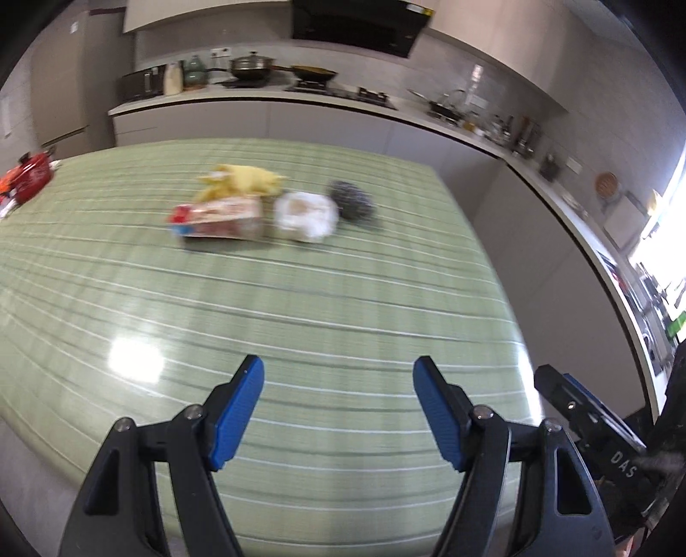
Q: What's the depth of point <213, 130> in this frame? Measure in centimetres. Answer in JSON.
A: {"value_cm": 139.3}
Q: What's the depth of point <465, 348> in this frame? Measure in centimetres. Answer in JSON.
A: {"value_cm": 26.3}
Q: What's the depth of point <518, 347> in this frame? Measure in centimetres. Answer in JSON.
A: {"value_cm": 28.0}
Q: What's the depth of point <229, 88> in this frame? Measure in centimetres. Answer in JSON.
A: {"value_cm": 130.7}
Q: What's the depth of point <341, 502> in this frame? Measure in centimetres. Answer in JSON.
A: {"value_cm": 14.6}
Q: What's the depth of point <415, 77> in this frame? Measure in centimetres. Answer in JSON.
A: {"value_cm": 155.6}
